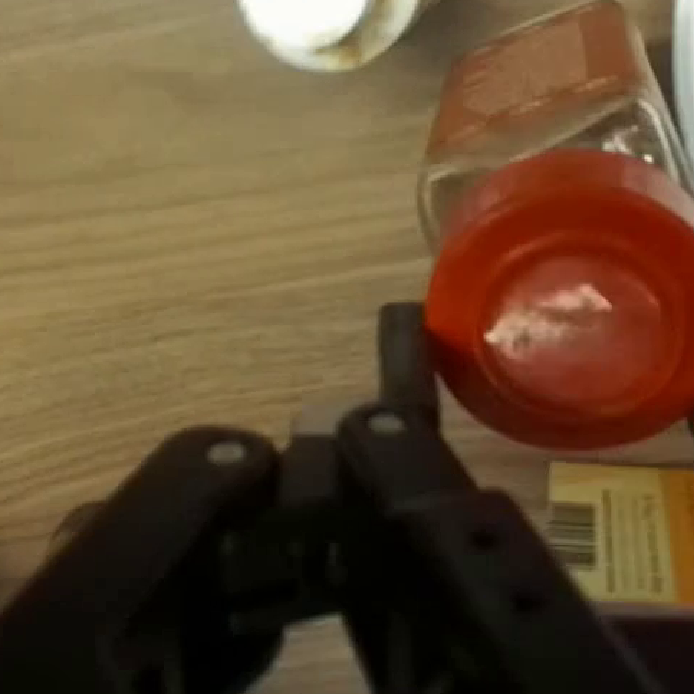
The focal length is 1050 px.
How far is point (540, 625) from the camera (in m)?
0.085
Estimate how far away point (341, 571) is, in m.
0.119
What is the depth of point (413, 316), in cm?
15.8
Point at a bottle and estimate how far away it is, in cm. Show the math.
Location: (578, 283)
Edge pixels: (430, 283), (689, 196)
Size in pixels = sqrt((689 - 430)**2 + (283 - 196)**2) = 273 px
Actual size ~ 3.8 cm
Distance from the camera = focal length * actual size / size in pixels = 1050 * 3.8 / 273 = 14.6 cm
